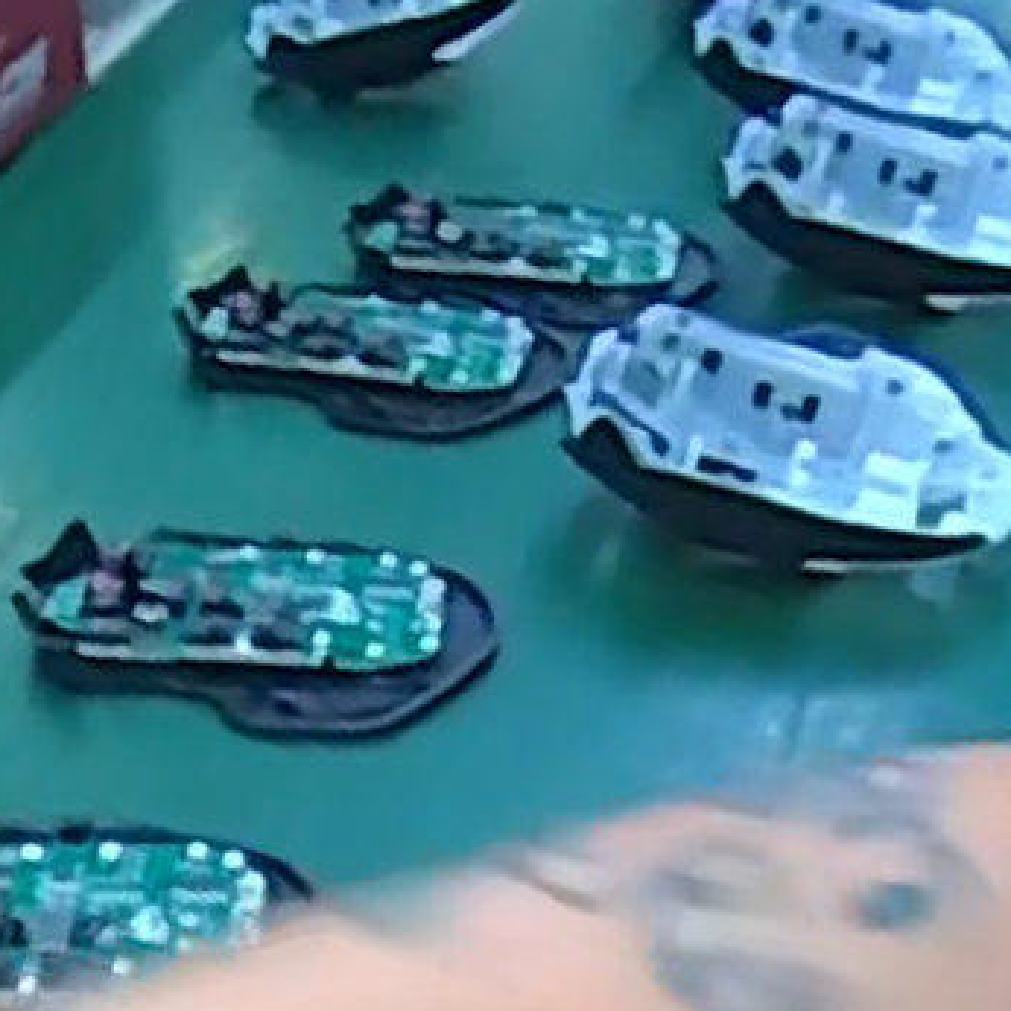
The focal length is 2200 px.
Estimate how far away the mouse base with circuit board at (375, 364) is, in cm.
67.1
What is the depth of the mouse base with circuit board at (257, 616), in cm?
55.9
